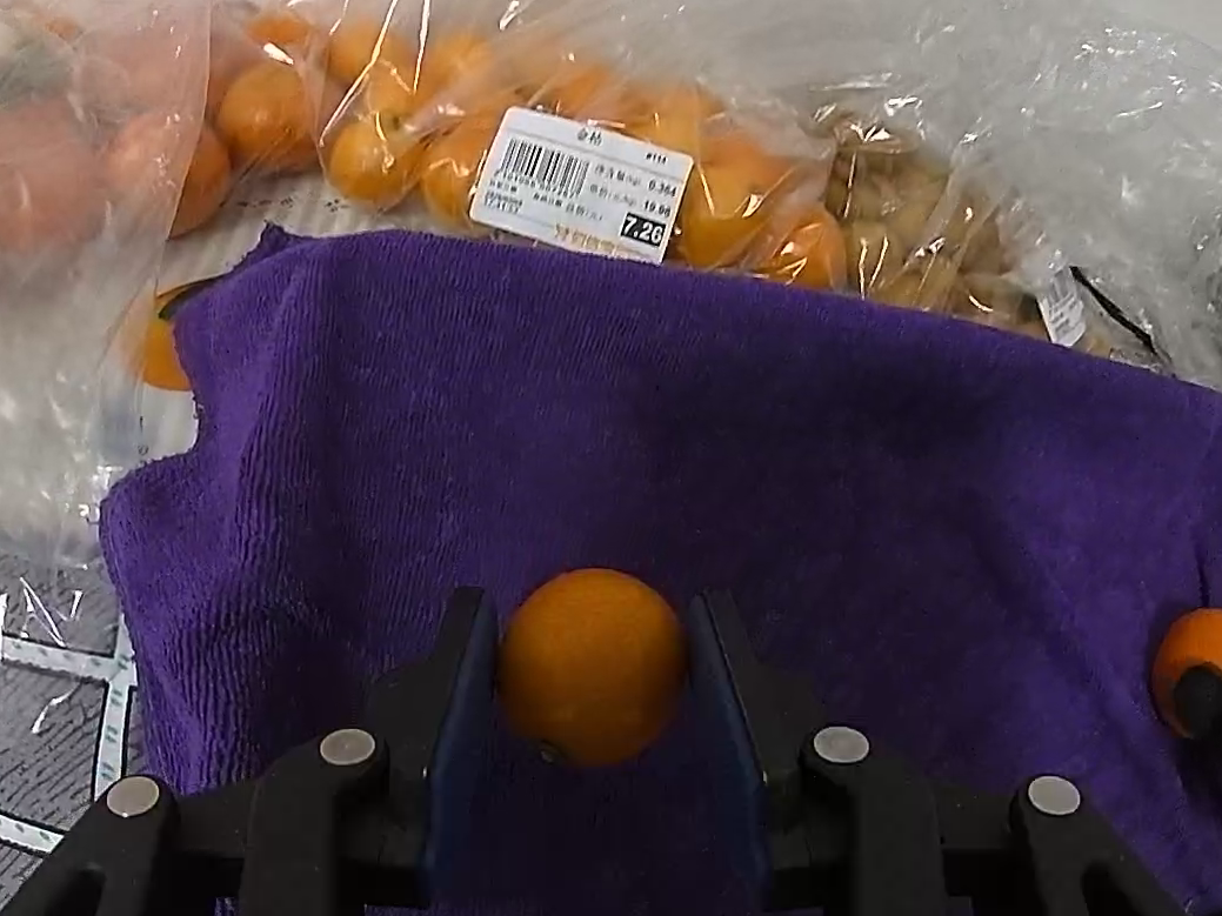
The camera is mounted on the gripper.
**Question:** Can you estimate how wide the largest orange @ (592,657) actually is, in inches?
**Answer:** 1.2 inches

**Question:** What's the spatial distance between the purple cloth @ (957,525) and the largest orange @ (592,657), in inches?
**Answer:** 5.1 inches

